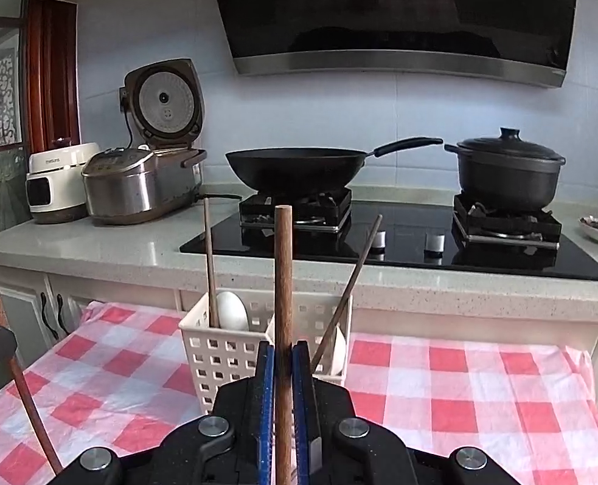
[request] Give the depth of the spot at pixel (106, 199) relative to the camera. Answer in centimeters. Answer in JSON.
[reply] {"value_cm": 84.5}
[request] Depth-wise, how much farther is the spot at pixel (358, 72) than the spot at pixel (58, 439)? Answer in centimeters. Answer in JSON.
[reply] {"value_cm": 65.5}
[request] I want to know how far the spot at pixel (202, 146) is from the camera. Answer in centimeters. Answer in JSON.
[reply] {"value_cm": 117.0}
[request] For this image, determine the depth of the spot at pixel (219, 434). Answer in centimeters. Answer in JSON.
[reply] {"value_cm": 7.4}
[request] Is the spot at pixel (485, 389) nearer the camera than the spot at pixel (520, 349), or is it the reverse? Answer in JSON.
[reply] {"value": "spot at pixel (485, 389)"}
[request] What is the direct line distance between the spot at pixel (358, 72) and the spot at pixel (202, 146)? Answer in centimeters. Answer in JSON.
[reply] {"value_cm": 54.4}
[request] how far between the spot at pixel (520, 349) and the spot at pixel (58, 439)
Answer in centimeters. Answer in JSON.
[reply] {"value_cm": 65.3}
